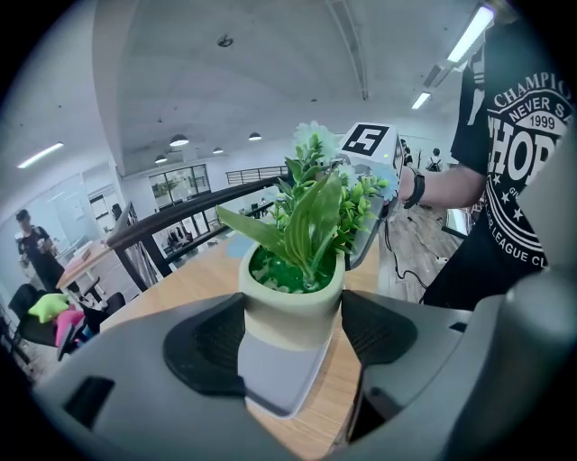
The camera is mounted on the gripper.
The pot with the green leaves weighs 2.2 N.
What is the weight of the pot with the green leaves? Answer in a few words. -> 2.2 N
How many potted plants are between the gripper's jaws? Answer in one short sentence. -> There is one potted plant between the jaws.
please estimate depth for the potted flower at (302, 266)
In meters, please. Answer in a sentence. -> The distance from the camera to the potted flower at (302, 266) comes out to 0.09 m.
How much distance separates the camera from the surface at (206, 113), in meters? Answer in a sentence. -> In camera coordinates, the surface at (206, 113) has a depth of 3.38 m.
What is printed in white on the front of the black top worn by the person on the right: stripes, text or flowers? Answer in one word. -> Text
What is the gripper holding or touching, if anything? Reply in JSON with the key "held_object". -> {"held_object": "potted plant"}
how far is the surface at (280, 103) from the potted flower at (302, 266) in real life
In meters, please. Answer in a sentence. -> The distance of the potted flower at (302, 266) from the surface at (280, 103) is about 6.22 m.
